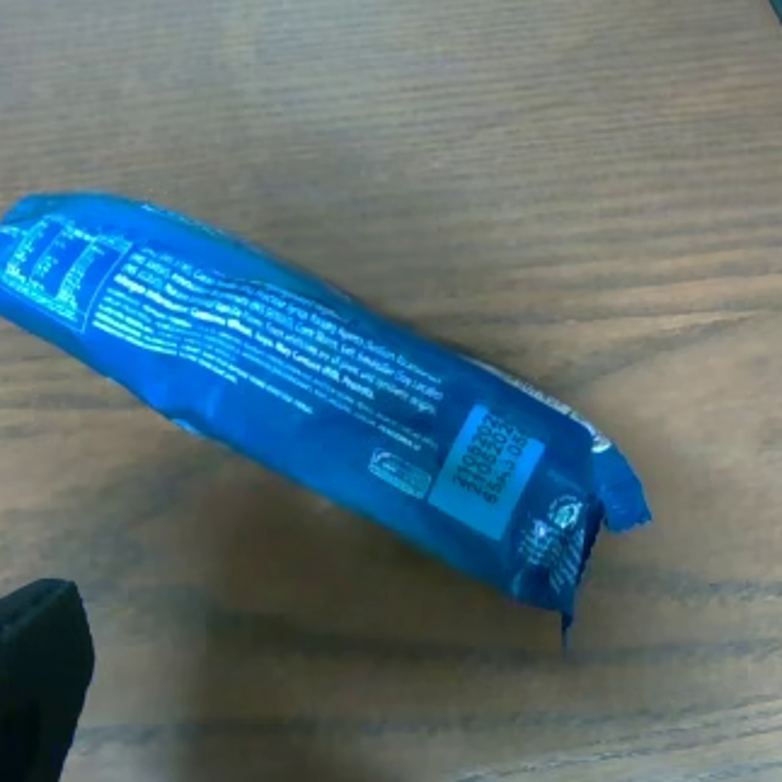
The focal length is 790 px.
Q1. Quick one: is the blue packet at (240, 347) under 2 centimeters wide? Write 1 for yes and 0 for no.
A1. 0

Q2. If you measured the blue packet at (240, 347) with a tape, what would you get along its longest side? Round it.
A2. 6 inches

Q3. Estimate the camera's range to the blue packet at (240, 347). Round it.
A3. 7 inches

